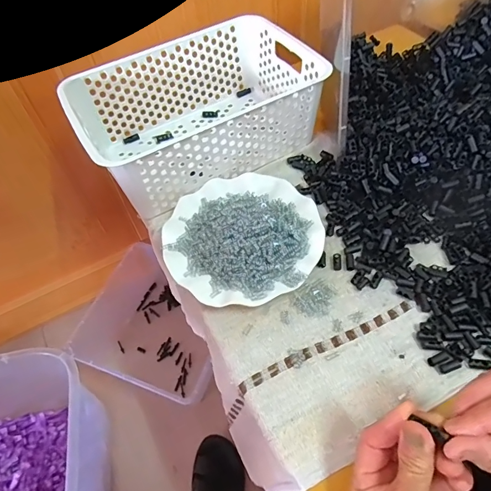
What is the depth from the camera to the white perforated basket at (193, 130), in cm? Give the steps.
Edges: (90, 159), (319, 53)
Physical span across the view ≈ 35.0 cm
Span in the image = √((319 − 90)² + (159 − 53)²) = 252 px
Focal length ≈ 390 px
Depth = focal length × physical span / span in the image = 390 × 35.0 / 252 = 54.2 cm
